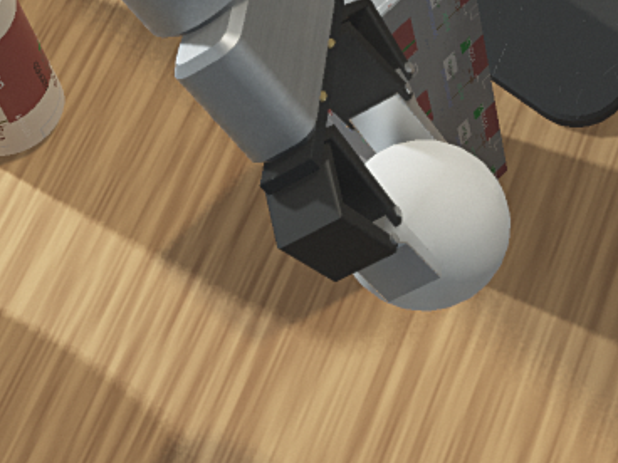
[request] Can you tell me whether the spot at (355, 126) or the spot at (15, 398) is closer to the camera?
[reply] spot at (355, 126)
[request] Can you tell if the ball at (445, 217) is more than 40 inches away from the camera?
[reply] no
[request] depth from camera for the spot at (93, 217)
Answer in inches.
[reply] 39.2
[request] What depth does the camera see the spot at (313, 96) at (inches)?
[reply] 25.0
[request] How far is the spot at (170, 403) located from the spot at (15, 398) (inches)?
[reply] 3.3
[request] please estimate depth for the spot at (388, 36)
Answer in inches.
[reply] 28.3
[request] depth of the spot at (193, 264)
Answer in inches.
[reply] 38.0
